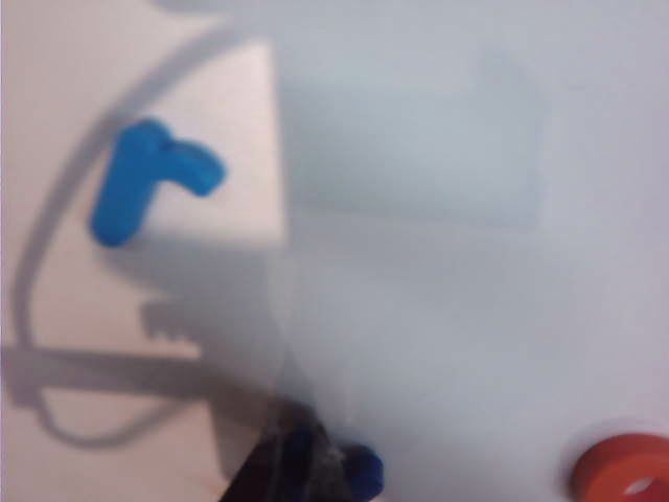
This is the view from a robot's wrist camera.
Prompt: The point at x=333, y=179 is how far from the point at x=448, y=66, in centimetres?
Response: I get 2.5 cm.

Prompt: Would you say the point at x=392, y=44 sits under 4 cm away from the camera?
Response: no

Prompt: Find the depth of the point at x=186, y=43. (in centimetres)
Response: The camera is 7.1 cm from the point at x=186, y=43.

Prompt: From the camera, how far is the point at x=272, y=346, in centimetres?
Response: The point at x=272, y=346 sits about 9.7 cm away.

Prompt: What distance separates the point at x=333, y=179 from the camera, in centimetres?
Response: 8.0 cm or so.

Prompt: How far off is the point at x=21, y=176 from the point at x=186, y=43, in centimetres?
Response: Estimated: 3.9 cm.

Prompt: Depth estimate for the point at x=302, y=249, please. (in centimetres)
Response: Roughly 8.6 cm from the viewpoint.

